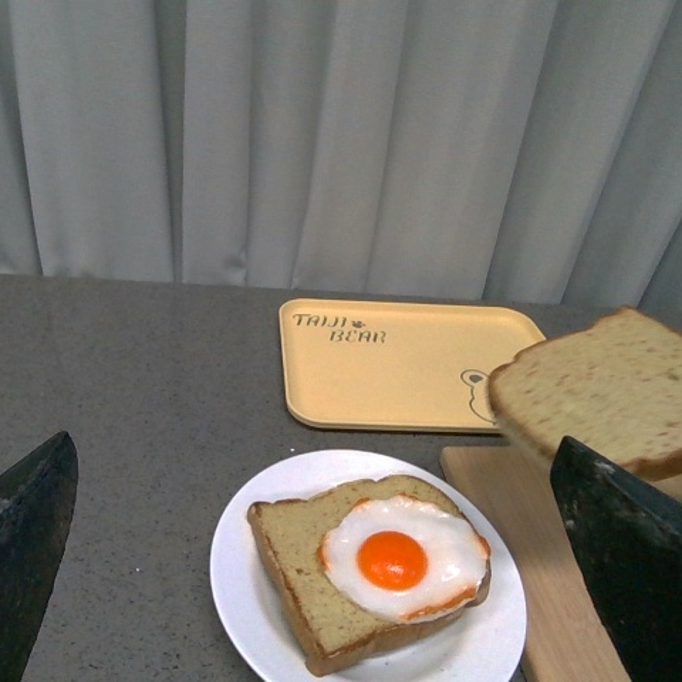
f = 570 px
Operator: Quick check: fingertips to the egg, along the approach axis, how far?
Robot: around 14.6 cm
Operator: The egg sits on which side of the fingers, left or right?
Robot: right
